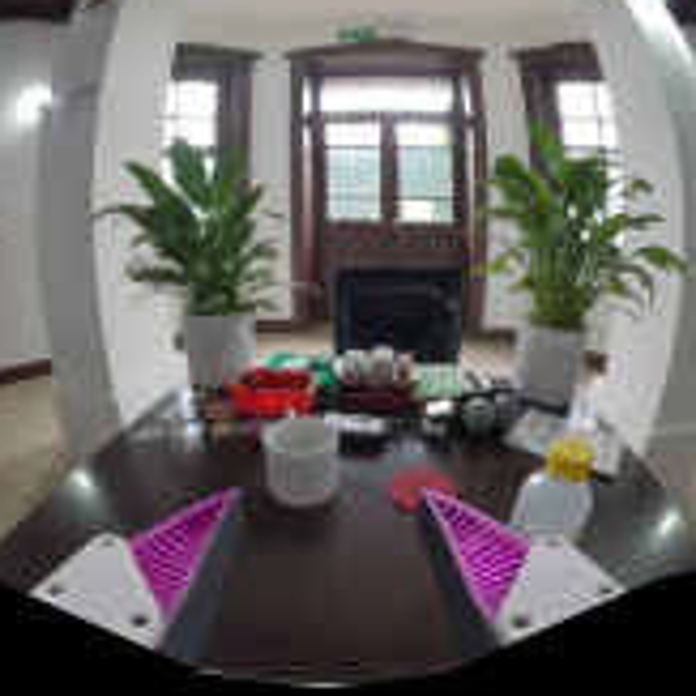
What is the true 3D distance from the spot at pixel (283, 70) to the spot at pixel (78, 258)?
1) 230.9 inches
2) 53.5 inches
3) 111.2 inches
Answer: 3) 111.2 inches
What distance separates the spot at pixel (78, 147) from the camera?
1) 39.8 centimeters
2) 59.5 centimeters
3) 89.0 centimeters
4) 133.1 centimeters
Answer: 3) 89.0 centimeters
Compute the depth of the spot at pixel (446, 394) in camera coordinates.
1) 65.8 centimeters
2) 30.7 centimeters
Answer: 1) 65.8 centimeters
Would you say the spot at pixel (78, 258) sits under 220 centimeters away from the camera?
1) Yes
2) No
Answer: 1) Yes
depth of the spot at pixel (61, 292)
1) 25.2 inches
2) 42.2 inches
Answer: 2) 42.2 inches
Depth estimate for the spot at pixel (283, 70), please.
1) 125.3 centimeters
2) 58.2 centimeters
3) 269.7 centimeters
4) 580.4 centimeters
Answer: 3) 269.7 centimeters
